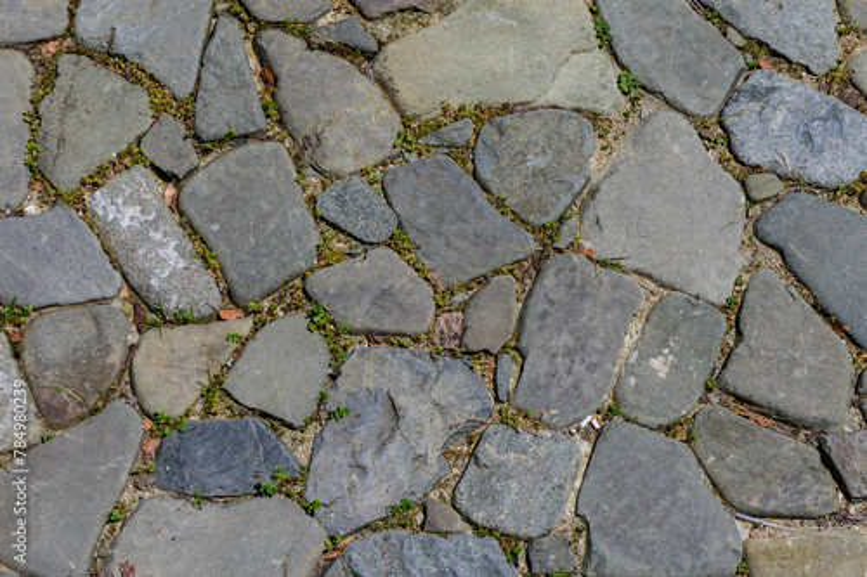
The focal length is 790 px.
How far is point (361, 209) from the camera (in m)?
2.461
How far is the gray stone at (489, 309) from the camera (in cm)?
245.1
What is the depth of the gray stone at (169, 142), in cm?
241.6
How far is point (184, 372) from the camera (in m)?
2.306
